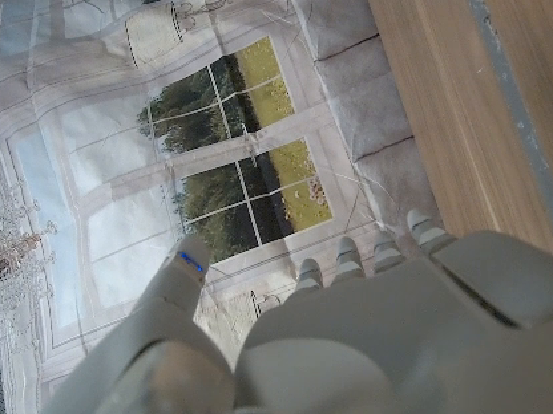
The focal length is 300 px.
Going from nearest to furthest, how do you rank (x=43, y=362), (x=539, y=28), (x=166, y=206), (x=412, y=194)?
(x=539, y=28)
(x=412, y=194)
(x=166, y=206)
(x=43, y=362)

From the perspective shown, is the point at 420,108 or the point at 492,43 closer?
the point at 492,43

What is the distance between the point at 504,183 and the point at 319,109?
32.3 centimetres

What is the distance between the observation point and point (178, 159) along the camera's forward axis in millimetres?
532

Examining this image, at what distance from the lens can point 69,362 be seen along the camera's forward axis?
54.3cm

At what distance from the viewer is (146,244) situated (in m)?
0.50

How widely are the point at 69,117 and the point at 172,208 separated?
0.897 feet

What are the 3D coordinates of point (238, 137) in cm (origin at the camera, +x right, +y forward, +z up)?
(-6.5, 53.7, 11.4)

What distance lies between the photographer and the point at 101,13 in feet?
2.22

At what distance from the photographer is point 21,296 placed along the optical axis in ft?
2.05

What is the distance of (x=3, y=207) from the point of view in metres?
0.64

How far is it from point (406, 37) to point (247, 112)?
11.06 inches

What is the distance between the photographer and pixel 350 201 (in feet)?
1.56

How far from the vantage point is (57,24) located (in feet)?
2.25

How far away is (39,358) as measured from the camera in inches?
22.86

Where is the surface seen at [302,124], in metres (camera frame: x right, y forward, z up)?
(0.048, 0.522, 0.135)

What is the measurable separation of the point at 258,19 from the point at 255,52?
64 mm

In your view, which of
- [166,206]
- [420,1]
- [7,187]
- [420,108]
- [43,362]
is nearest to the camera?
[420,1]

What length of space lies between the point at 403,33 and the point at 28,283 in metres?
0.78

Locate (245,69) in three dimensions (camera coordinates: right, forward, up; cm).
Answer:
(-5.5, 56.2, 23.6)

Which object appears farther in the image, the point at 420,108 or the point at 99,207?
the point at 99,207

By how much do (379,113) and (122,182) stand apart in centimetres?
45.1

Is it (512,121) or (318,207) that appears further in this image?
(318,207)
